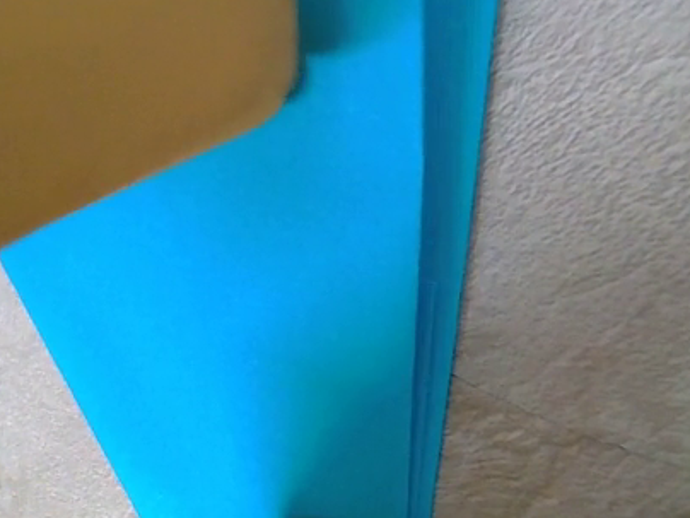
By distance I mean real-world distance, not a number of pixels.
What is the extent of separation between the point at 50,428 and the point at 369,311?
78 millimetres

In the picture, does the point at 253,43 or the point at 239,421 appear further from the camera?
the point at 239,421

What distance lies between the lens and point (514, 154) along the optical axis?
2.64 inches

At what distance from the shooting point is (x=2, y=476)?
134 millimetres

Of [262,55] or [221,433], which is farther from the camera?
[221,433]

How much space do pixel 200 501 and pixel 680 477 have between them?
0.066 meters

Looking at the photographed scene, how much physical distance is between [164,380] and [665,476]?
6.6 centimetres

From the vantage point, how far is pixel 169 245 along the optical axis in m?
0.089

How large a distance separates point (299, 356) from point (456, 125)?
1.29 inches

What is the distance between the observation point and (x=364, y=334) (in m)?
0.076

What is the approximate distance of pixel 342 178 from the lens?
0.238ft

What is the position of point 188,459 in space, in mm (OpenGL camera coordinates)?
(-24, -30, -98)

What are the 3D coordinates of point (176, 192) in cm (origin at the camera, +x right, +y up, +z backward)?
(-2.2, 0.9, -8.6)

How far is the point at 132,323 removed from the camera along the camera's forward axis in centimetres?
9.8

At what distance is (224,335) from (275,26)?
4.4 centimetres

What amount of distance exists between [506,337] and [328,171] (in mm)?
25

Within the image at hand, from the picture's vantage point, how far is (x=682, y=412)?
0.206 feet

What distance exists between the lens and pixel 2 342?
124 mm

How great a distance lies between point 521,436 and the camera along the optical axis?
71mm

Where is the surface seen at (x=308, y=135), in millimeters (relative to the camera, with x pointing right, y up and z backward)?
(-4, 13, -73)
